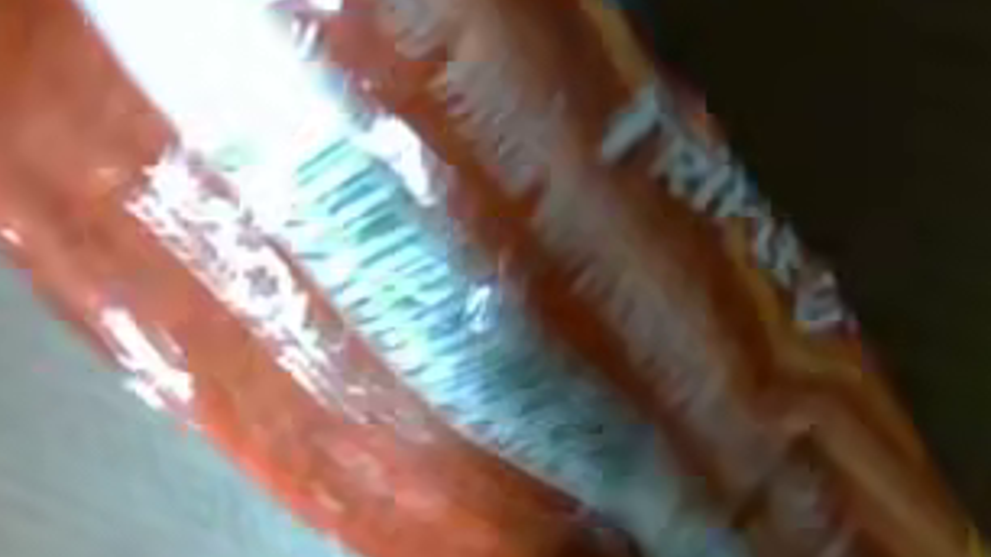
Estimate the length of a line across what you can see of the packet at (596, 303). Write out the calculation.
Physical size ≈ 4.3 cm
Edges: (341, 539), (743, 168)
Apparent size = √((743 - 341)² + (539 - 168)²) = 547 px
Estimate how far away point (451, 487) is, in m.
0.081
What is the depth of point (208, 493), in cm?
10.8
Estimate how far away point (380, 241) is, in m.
0.070
